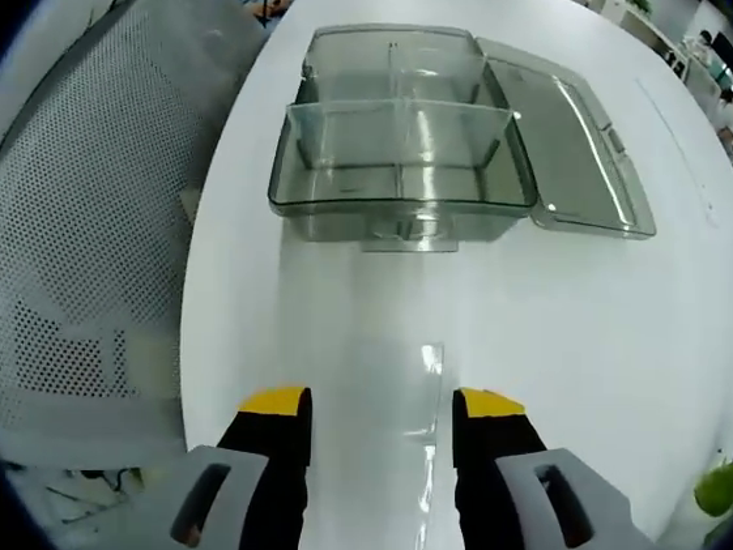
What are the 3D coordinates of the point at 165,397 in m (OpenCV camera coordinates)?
(-0.129, 0.079, 0.129)

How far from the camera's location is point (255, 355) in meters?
0.14

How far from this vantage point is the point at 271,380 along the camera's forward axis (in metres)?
0.13

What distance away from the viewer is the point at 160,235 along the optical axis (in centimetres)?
15.5

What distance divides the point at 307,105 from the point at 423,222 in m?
0.08

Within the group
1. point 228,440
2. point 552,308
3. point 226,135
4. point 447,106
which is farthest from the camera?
point 226,135

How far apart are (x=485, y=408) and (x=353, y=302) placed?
0.08 metres

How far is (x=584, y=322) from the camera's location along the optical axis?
0.418 feet

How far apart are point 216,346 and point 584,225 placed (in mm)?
207

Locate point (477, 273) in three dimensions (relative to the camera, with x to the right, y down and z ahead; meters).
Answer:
(0.059, -0.001, 0.140)

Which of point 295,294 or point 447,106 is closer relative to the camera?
point 447,106

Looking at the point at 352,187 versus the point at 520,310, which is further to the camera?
the point at 352,187

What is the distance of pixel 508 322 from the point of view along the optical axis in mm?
132

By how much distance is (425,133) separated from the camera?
0.13 m

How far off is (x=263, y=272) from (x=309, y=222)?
0.05m

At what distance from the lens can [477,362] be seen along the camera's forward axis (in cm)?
12.8

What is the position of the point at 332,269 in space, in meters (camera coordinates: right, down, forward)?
(-0.018, -0.003, 0.145)

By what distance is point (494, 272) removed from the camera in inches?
5.49

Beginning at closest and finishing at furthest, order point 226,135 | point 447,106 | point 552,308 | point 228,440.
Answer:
point 228,440
point 447,106
point 552,308
point 226,135

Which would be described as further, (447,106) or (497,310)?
(497,310)

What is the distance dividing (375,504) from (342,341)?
0.10 metres

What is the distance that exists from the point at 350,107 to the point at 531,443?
0.15 meters

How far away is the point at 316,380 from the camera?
132mm
